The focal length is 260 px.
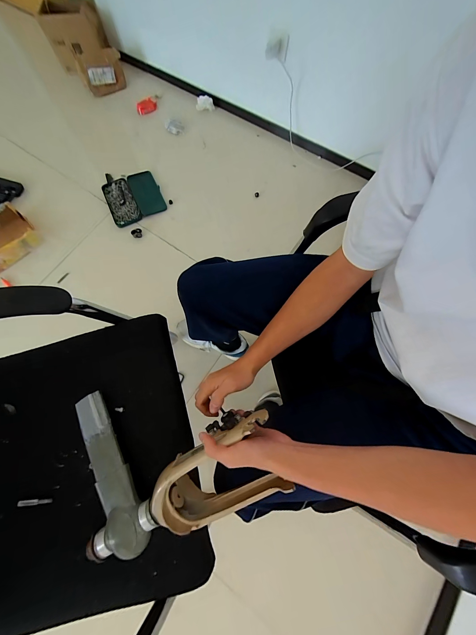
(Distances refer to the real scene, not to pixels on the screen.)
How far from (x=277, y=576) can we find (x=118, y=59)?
7.015ft

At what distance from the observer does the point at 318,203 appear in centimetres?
118.7

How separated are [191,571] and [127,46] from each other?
191.4cm

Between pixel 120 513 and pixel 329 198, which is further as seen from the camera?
pixel 329 198

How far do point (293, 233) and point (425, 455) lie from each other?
1050 millimetres

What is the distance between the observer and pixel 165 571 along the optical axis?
437 mm

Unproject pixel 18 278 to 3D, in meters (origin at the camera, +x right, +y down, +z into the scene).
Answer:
(-0.932, -0.175, 1.044)

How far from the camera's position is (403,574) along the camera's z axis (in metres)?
0.840

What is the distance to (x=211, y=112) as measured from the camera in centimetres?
126.8

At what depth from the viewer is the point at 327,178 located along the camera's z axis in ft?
3.864

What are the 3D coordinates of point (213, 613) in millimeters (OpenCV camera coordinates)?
(-76, 854, 799)

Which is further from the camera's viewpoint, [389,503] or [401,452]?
[401,452]

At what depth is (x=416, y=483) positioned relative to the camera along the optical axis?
11.33 inches

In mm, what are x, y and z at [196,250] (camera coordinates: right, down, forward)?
(-193, -315, 1160)

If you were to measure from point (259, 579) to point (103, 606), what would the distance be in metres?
0.603

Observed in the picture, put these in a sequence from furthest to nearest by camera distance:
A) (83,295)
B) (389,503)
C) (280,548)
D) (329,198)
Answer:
(329,198) → (83,295) → (280,548) → (389,503)

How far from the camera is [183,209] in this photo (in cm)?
115.3

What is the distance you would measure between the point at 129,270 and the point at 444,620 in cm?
151.5

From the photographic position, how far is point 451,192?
227 mm

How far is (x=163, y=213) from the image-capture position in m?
1.123

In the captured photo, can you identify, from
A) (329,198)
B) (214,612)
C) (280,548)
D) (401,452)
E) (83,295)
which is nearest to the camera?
(401,452)

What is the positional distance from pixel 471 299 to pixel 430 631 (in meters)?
1.049
